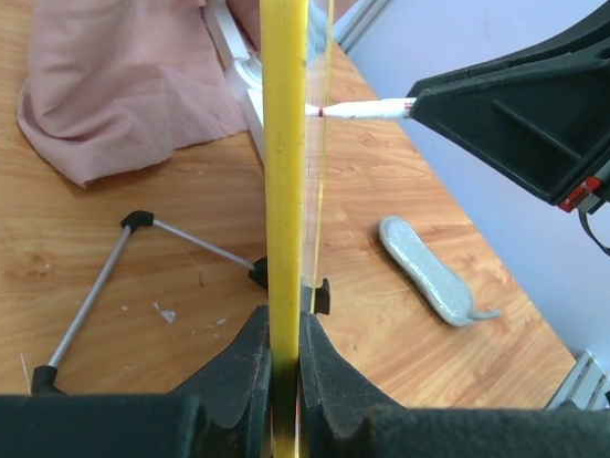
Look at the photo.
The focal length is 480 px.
Find the depth of the marker at (387, 108). -> roughly 22.6 centimeters
teleop check: sideways distance from claw to the marker at (387, 108)? -> right by 4.6 centimeters
